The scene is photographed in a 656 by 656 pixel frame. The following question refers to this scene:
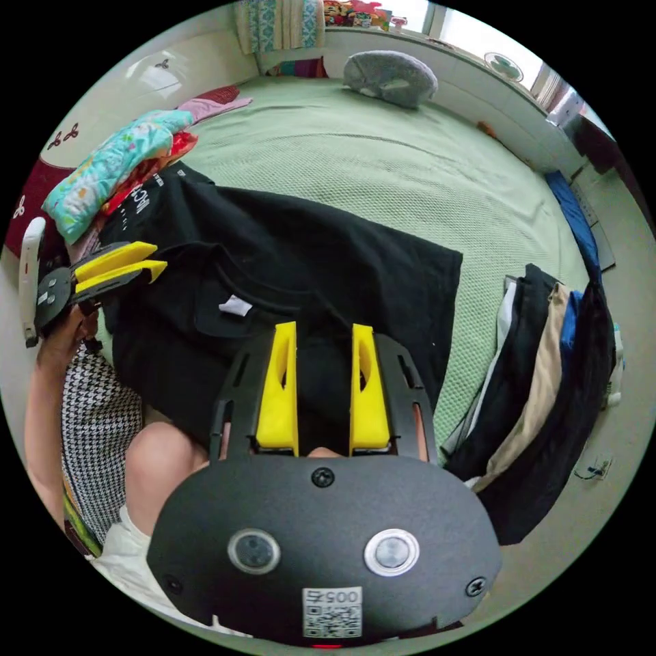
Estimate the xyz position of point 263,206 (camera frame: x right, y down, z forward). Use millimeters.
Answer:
(-100, -186, 240)

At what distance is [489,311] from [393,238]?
0.191 metres

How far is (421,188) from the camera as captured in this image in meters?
0.283

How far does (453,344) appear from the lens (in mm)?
231

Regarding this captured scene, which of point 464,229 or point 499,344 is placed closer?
point 499,344

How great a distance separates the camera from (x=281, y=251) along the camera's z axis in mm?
244

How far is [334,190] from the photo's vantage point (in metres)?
0.275

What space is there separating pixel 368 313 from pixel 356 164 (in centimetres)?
31.7

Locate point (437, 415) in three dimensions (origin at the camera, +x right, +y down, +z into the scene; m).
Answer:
(0.145, 0.114, 0.218)

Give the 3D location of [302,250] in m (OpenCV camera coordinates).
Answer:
(-0.038, -0.109, 0.243)

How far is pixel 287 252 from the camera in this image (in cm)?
24.4

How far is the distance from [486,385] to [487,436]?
0.240 feet

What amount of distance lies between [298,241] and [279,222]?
0.145 ft

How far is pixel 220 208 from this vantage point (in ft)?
0.778

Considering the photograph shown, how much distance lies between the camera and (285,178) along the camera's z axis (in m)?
0.276

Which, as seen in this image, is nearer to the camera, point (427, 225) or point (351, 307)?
point (351, 307)

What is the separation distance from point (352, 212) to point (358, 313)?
0.174m

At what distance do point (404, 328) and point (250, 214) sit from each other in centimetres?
27.6

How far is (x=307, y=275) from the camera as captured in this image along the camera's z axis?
239mm

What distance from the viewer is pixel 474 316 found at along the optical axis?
239mm

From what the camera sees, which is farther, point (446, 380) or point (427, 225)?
point (427, 225)
